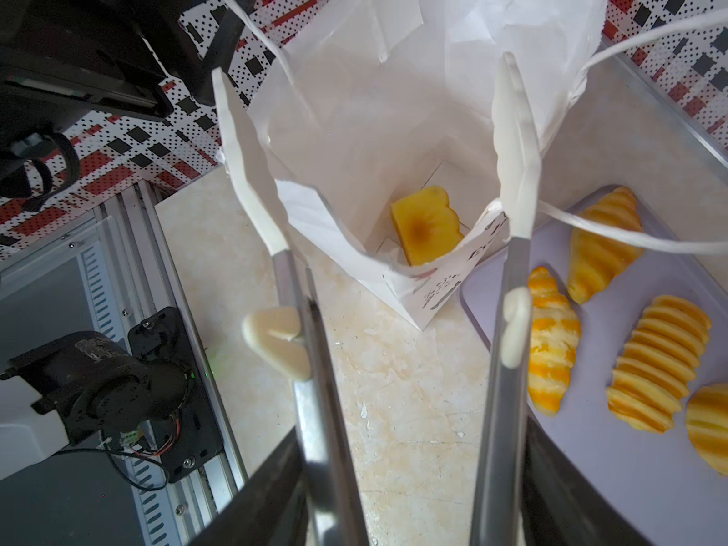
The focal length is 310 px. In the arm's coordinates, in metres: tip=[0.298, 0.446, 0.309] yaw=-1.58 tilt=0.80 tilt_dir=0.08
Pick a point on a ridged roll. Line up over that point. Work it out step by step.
Ridged roll: pixel (658, 362)
Where the gripper would land: (431, 398)
Gap right in the picture ≈ 0.242 m
Gap up in the picture ≈ 0.039 m
Picture right, in the arm's axes = (cos(yaw), sin(yaw)) = (cos(-1.58), sin(-1.58)) = (-0.009, -1.000)
Picture up, in the arm's axes = (-sin(yaw), cos(yaw)) = (1.000, -0.009)
Move = gap right × picture right + gap up × picture up = 0.242 × (-0.009, -1.000) + 0.039 × (1.000, -0.009) = (0.037, -0.242) m
New position = tip + move = (0.298, 0.446) + (0.037, -0.242) = (0.335, 0.204) m
Length of the move = √(0.037² + (-0.242)²) = 0.245 m
Lined up to begin with (within 0.02 m)? 0.245 ≥ 0.02, so no
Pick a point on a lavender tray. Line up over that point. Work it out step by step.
Lavender tray: pixel (608, 453)
Where the gripper would land: (431, 398)
Gap right in the picture ≈ 0.194 m
Gap up in the picture ≈ -0.049 m
Picture right, in the arm's axes = (cos(yaw), sin(yaw)) = (cos(-1.58), sin(-1.58)) = (-0.009, -1.000)
Picture up, in the arm's axes = (-sin(yaw), cos(yaw)) = (1.000, -0.009)
Move = gap right × picture right + gap up × picture up = 0.194 × (-0.009, -1.000) + (-0.049) × (1.000, -0.009) = (-0.051, -0.194) m
New position = tip + move = (0.298, 0.446) + (-0.051, -0.194) = (0.247, 0.252) m
Length of the move = √((-0.051)² + (-0.194)²) = 0.201 m
Lined up to begin with (within 0.02 m)? 0.201 ≥ 0.02, so no
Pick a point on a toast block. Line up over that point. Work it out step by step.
Toast block: pixel (427, 225)
Where the gripper would land: (431, 398)
Gap right in the picture ≈ -0.001 m
Gap up in the picture ≈ 0.180 m
Picture right, in the arm's axes = (cos(yaw), sin(yaw)) = (cos(-1.58), sin(-1.58)) = (-0.009, -1.000)
Picture up, in the arm's axes = (-sin(yaw), cos(yaw)) = (1.000, -0.009)
Move = gap right × picture right + gap up × picture up = -0.001 × (-0.009, -1.000) + 0.180 × (1.000, -0.009) = (0.180, -0.001) m
New position = tip + move = (0.298, 0.446) + (0.180, -0.001) = (0.478, 0.445) m
Length of the move = √(0.180² + (-0.001)²) = 0.180 m
Lined up to begin with (within 0.02 m)? 0.180 ≥ 0.02, so no
